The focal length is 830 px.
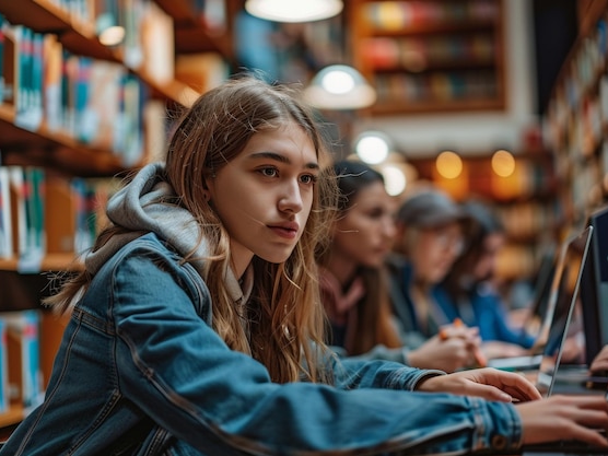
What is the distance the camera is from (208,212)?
125 centimetres

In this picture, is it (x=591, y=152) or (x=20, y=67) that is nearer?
(x=20, y=67)

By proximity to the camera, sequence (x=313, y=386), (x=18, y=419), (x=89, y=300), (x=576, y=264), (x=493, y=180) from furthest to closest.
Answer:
(x=493, y=180) > (x=18, y=419) > (x=576, y=264) > (x=89, y=300) > (x=313, y=386)

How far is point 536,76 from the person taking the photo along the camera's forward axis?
915cm

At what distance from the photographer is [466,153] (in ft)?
29.0

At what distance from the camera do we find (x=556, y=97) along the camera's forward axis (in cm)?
786

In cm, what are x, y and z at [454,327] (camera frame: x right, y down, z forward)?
(36, 24, 200)

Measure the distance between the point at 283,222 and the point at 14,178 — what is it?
122 centimetres

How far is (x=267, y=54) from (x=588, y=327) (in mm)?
3983

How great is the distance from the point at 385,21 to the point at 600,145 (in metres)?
4.50

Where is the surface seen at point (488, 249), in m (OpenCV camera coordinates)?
(1.02, 0.12, 4.63)

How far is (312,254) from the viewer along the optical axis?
150 cm

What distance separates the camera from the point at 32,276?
2577 mm

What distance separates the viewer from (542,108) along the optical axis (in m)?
9.00

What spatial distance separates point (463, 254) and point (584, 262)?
9.56 ft

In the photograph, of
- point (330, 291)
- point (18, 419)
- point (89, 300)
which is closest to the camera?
point (89, 300)

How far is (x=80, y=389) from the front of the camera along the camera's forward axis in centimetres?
111

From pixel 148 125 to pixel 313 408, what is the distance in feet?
8.00

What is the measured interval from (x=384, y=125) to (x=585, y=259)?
7928 millimetres

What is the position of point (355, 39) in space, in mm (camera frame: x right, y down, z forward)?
(556, -2014, 8926)

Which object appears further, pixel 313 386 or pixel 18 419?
pixel 18 419

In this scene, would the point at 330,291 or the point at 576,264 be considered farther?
the point at 330,291

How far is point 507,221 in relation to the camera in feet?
29.1
